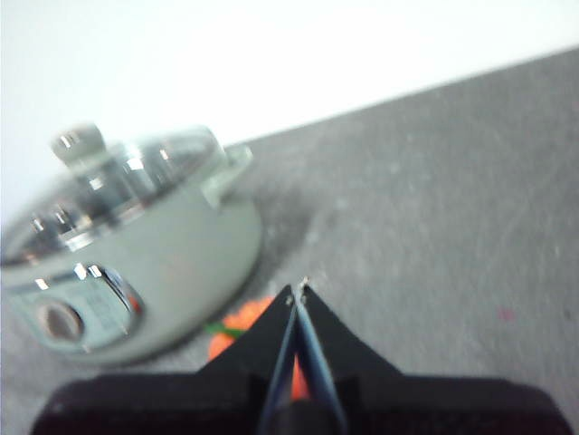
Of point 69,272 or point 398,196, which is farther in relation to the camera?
point 398,196

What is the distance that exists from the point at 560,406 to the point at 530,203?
19.9 centimetres

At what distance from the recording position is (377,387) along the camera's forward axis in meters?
0.06

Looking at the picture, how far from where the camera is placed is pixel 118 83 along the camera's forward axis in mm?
872

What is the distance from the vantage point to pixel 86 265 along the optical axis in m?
0.32

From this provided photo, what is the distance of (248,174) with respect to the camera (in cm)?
69.8

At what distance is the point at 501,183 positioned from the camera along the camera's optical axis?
0.41 metres

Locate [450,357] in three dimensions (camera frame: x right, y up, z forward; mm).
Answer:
(103, -94, 273)

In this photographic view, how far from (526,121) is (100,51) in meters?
0.79

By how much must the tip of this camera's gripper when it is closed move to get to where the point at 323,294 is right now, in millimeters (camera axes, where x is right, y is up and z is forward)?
(25, -45, 238)

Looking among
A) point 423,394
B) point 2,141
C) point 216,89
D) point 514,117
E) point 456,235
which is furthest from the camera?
point 2,141

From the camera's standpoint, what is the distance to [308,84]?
775 millimetres

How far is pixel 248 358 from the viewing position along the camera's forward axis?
84 millimetres

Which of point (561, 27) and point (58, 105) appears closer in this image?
point (561, 27)

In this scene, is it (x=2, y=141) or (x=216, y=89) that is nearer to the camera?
(x=216, y=89)

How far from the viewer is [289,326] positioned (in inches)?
4.06

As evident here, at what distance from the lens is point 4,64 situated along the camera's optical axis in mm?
888

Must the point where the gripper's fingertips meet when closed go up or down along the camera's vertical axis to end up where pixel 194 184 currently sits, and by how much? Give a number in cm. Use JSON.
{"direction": "up", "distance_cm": 5.3}

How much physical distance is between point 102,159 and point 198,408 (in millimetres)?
378

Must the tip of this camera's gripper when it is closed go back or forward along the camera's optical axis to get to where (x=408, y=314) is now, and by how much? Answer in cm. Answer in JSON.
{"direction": "forward", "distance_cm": 18.3}

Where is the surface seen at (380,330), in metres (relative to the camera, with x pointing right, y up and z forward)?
(0.064, -0.087, 0.312)

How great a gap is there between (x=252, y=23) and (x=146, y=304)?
0.58 meters

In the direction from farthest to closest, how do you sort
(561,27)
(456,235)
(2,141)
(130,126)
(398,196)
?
(2,141)
(130,126)
(561,27)
(398,196)
(456,235)

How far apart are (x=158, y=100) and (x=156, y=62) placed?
80mm

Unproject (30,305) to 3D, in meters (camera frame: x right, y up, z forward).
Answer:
(-0.215, -0.072, 0.330)

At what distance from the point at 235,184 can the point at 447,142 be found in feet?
1.01

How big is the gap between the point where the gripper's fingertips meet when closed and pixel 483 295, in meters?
0.22
